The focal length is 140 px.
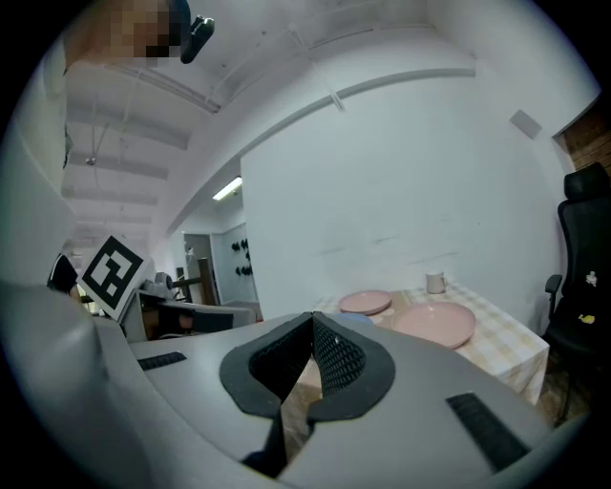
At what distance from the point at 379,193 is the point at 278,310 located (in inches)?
42.18

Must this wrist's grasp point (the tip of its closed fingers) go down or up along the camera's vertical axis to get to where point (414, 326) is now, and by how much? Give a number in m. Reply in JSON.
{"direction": "down", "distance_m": 0.206}

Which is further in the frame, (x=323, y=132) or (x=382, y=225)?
(x=323, y=132)

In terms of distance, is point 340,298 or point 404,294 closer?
point 404,294

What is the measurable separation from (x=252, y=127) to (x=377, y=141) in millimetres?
1182

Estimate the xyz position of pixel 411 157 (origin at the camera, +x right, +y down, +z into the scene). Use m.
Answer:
(0.567, -0.481, 0.640)

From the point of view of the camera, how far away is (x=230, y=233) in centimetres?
420.1

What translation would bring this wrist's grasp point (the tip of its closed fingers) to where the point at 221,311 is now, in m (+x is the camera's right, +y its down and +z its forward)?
(-0.081, 0.015, 0.015)

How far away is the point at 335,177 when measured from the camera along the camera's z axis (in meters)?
0.842

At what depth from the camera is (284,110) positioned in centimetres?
96.5

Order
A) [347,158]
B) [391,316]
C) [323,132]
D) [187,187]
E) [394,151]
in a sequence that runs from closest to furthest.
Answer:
[391,316], [394,151], [347,158], [323,132], [187,187]

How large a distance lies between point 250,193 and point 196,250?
3.993 meters

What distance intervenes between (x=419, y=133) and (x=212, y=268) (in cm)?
535.8

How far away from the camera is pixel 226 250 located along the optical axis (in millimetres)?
4328

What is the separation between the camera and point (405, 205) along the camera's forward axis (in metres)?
0.674

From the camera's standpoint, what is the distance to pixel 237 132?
1.259 m

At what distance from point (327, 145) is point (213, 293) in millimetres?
2259

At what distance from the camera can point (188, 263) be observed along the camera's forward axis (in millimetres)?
3503

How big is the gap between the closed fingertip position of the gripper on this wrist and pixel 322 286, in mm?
815

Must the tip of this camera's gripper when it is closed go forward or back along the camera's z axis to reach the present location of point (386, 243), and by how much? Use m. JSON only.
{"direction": "forward", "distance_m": 0.616}

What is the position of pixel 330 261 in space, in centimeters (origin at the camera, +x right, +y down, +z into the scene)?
(12.2, 11.1, 86.2)

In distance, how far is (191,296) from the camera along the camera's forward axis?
157.8cm

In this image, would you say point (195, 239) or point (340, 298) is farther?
point (195, 239)

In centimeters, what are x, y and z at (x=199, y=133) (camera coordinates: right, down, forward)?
(-202.6, -199.0, 184.4)

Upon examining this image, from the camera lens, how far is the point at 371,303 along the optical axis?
0.637 metres

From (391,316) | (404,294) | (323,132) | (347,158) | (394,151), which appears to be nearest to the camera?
(391,316)

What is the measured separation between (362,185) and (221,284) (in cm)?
495.7
